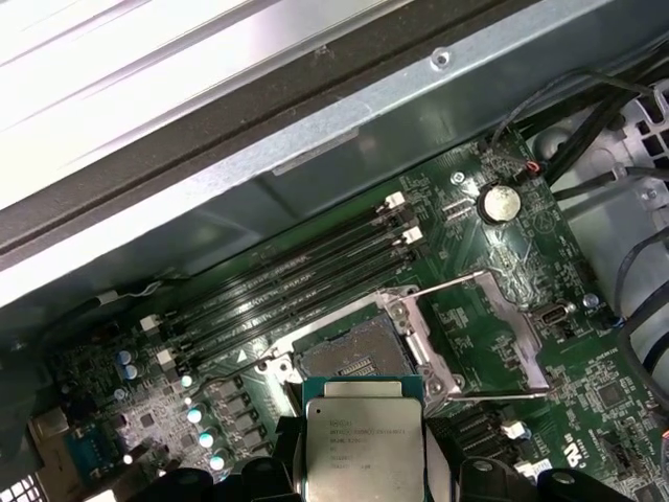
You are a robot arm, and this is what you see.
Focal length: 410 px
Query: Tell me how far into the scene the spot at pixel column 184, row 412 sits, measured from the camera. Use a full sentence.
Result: The distance between the camera and the spot at pixel column 184, row 412 comes out to 0.236 meters.
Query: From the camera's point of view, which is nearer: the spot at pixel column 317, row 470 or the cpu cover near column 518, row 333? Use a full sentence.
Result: Of the spot at pixel column 317, row 470 and the cpu cover near column 518, row 333, the camera is closer to the spot at pixel column 317, row 470.
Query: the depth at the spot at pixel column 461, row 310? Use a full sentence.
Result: The camera is separated from the spot at pixel column 461, row 310 by 0.232 meters.
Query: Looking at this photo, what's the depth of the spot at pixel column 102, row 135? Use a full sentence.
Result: From the viewpoint of this photo, the spot at pixel column 102, row 135 is 0.264 meters away.
